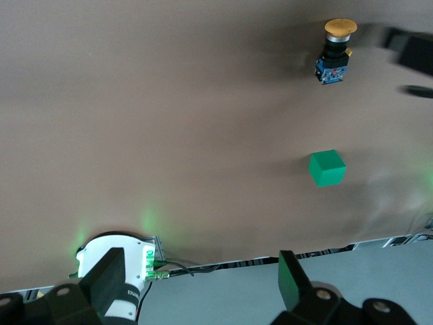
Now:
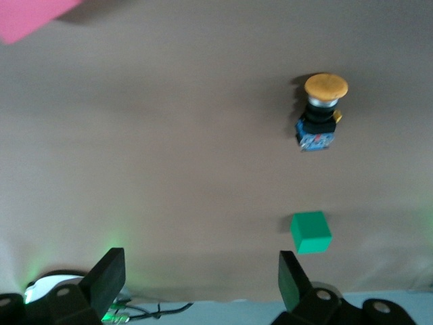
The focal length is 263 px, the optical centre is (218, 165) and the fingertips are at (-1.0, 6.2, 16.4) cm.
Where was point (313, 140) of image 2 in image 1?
[331, 74]
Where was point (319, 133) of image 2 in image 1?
[336, 67]
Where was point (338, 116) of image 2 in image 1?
[349, 52]
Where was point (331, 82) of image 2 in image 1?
[345, 23]
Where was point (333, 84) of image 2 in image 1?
[346, 23]
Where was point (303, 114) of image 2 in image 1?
[323, 51]
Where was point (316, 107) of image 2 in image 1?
[333, 43]
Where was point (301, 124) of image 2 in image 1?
[321, 61]
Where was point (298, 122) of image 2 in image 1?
[319, 59]
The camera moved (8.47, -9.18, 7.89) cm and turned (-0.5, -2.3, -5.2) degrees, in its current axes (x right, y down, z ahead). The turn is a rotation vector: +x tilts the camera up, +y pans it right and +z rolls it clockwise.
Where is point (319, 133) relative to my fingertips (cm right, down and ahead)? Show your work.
In image 1: (336, 67)
Lens distortion: small
Without the rotation = (336, 67) rotated by (0.5, 2.3, 5.2) degrees = (358, 74)
Disparity in y = 74 - 133 = -59 px
Pixels from centre = 74 - 165 = -91 px
Depth = (focal length × move down - pixels from centre × move ahead) / disparity = (263 × (-9.18) - (-91) × 7.89) / (-59) = (-2414.34 - (-717.99)) / (-59) = -1696.35 / (-59) = 28.8 cm
Right of the camera = (x - centre x) × depth / focal length = (319 - 218) × 28.8 / 263 = 11.1 cm
Down from the camera = (y - centre y) × depth / focal length = (133 - 165) × 28.8 / 263 = -3.5 cm
From the fingertips = (right, down, depth) - fingertips = (11.1, -3.5, 28.8) - (-1.0, 6.2, 16.4) = (12.1, -9.7, 12.4) cm
Between the fingers? no
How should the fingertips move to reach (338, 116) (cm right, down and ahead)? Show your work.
In image 1: (349, 52)
Lens distortion: small
Without the rotation = (349, 52) rotated by (0.5, 2.3, 5.2) degrees = (373, 60)
Disparity in y = 60 - 116 = -56 px
Pixels from centre = 60 - 165 = -105 px
Depth = (focal length × move down - pixels from centre × move ahead) / disparity = (263 × (-9.18) - (-105) × 7.89) / (-56) = (-2414.34 - (-828.45)) / (-56) = -1585.89 / (-56) = 28.3 cm
Right of the camera = (x - centre x) × depth / focal length = (338 - 218) × 28.3 / 263 = 12.9 cm
Down from the camera = (y - centre y) × depth / focal length = (116 - 165) × 28.3 / 263 = -5.3 cm
From the fingertips = (right, down, depth) - fingertips = (12.9, -5.3, 28.3) - (-1.0, 6.2, 16.4) = (13.9, -11.5, 11.9) cm
Between the fingers? no
